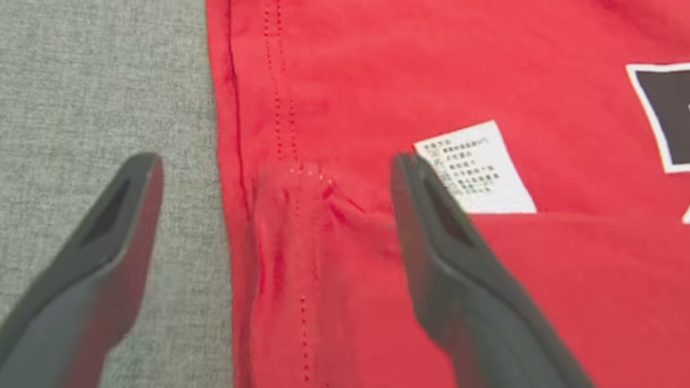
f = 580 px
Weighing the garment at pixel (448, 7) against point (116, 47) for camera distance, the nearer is point (116, 47).
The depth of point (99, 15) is 0.176m.
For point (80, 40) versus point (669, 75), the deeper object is point (669, 75).
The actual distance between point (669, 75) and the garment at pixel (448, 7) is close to 0.086m.
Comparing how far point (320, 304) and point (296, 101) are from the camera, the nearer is point (320, 304).
